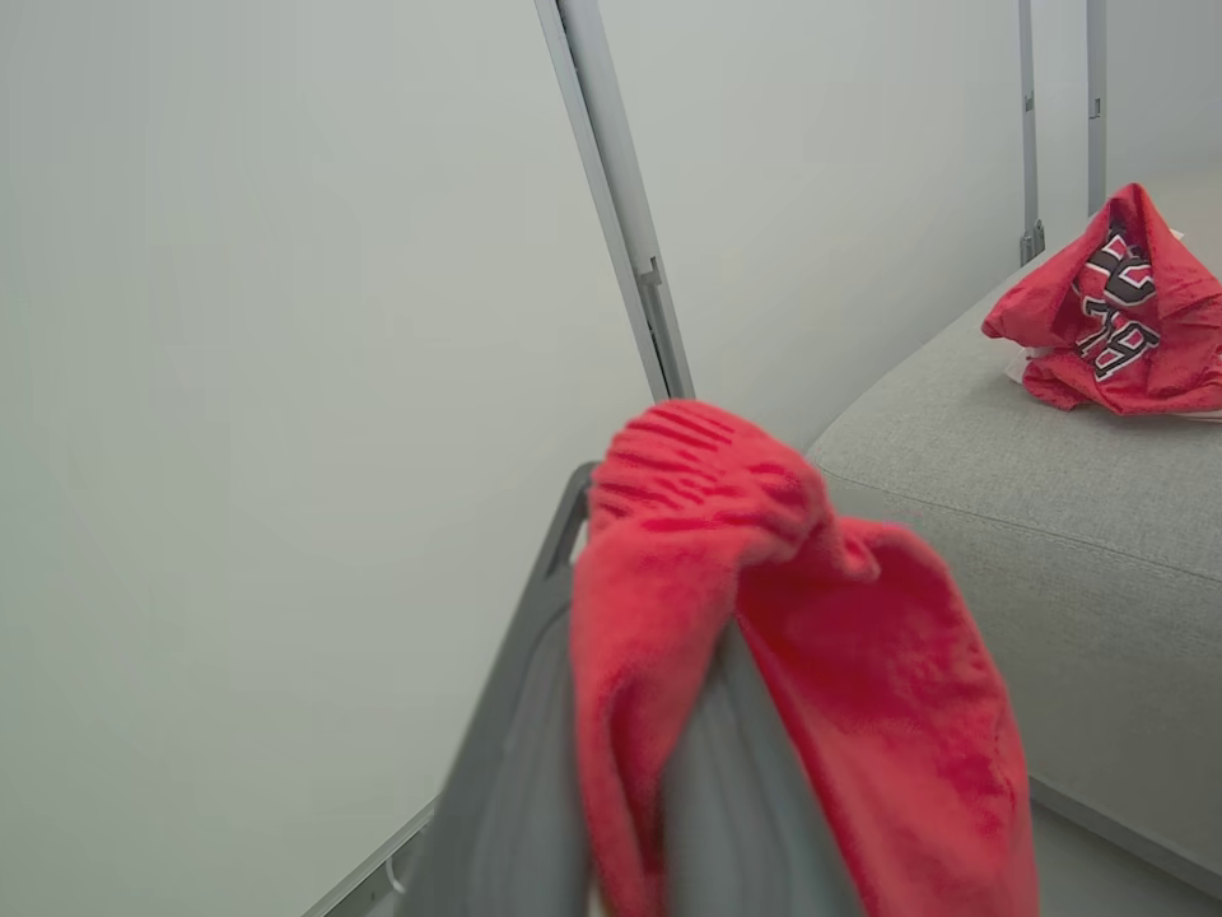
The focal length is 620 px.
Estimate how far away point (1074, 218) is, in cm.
142.2
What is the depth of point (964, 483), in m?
0.469
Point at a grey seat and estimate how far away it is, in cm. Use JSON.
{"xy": [1200, 564], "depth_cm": 34.8}
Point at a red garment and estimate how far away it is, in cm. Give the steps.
Pixel: (1122, 303)
Endpoints: (1056, 255), (1190, 411)
Size in pixels = √((1190 − 1056)² + (411 − 255)²) = 206 px
Physical size ≈ 14.2 cm
Depth = focal length × physical size / size in pixels = 620 × 14.2 / 206 = 42.7 cm
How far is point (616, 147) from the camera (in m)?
0.698
